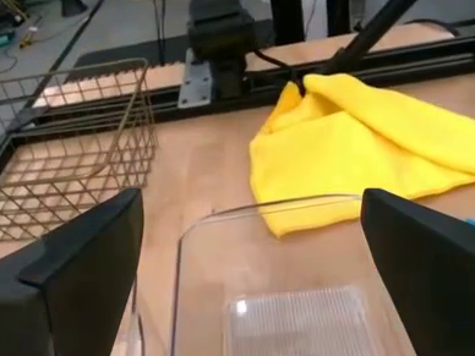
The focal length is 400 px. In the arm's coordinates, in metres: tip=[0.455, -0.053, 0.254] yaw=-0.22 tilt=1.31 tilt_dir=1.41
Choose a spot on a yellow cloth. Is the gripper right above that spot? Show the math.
Yellow cloth: at (353, 138)
Going straight down, the gripper lands: below the image
Gap right in the image ~ 0.106 m
Gap up in the image ~ 0.306 m
Image right, in the arm's axes = (cos(yaw), sin(yaw)) = (cos(-0.22), sin(-0.22)) = (0.976, -0.218)
Image up, in the arm's axes = (-sin(yaw), cos(yaw)) = (0.218, 0.976)
Move = gap right * image right + gap up * image up = 0.106 * (0.976, -0.218) + 0.306 * (0.218, 0.976) = (0.170, 0.276) m
New position = tip + move = (0.455, -0.053) + (0.170, 0.276) = (0.625, 0.223) m
Distance to move = sqrt(0.170**2 + 0.276**2) = 0.324 m
Lined up (within 0.02 m)? 0.324 >= 0.02, so no
